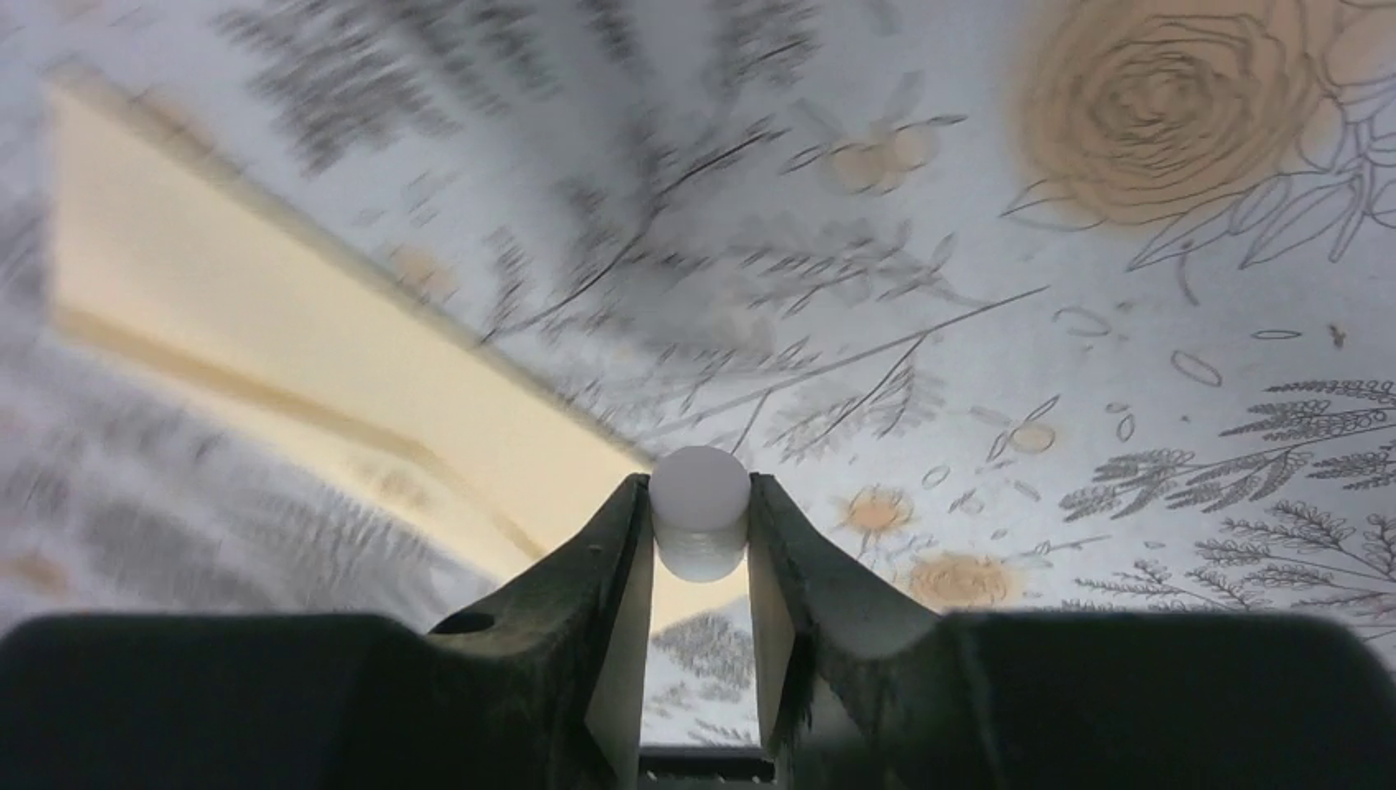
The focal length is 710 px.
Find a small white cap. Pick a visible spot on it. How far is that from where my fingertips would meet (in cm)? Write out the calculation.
Where the fingertips would meet: pixel (700, 490), depth ≈ 14.9 cm
Small white cap: pixel (700, 481), depth ≈ 13.5 cm
Ahead = object depth - fingertip depth = 13.5 - 14.9 = -1.4 cm
Right of the fingertips ≈ 0.0 cm
Down from the fingertips ≈ -0.3 cm
Straight-line distance = sqrt(ahead^2 + right^2 + down^2) = sqrt((-1.4)^2 + 0.0^2 + (-0.3)^2) = 1.4 cm
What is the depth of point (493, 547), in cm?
25.3
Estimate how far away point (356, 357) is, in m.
0.196
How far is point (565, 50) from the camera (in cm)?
12.4
